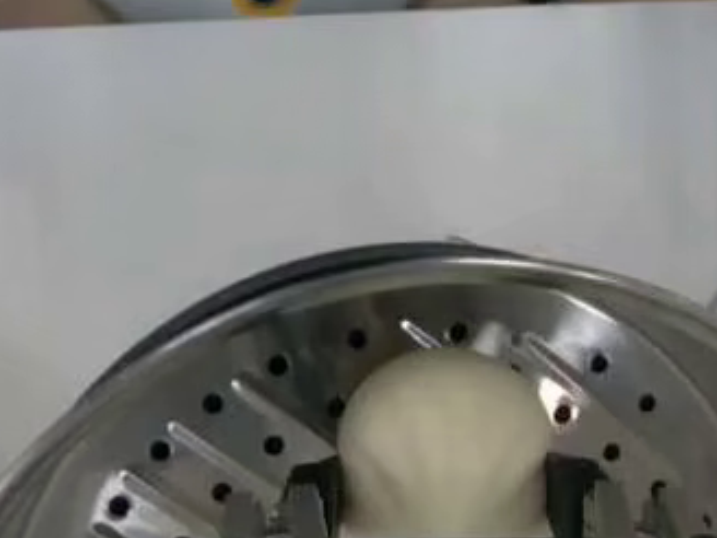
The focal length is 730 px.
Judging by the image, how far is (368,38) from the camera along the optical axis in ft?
1.295

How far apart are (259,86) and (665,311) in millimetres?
267

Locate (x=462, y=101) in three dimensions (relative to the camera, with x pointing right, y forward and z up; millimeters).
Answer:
(58, 400, 92)

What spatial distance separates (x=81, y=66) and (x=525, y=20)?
0.774 feet

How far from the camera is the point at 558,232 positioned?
0.405m

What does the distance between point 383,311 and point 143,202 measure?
189mm

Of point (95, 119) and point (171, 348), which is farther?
point (95, 119)

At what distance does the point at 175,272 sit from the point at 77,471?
0.543 ft

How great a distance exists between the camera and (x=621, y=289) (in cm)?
17.7

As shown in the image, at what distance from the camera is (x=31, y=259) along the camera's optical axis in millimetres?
377

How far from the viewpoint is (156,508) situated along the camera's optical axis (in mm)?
239

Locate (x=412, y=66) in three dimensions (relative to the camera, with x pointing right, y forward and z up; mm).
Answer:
(30, 397, 109)

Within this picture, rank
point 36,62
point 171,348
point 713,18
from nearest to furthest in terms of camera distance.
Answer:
1. point 171,348
2. point 36,62
3. point 713,18

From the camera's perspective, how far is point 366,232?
0.395 metres

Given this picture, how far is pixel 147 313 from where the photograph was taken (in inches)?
15.12

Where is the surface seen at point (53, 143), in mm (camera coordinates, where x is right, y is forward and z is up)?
(-152, 378, 62)

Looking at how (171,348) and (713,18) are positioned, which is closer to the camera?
(171,348)

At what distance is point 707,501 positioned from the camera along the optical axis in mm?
258

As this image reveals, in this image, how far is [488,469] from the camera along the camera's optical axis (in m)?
0.211

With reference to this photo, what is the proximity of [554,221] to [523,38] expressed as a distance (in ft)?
0.339

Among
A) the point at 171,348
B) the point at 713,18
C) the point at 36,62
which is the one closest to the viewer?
the point at 171,348

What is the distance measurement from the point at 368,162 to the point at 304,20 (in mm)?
81
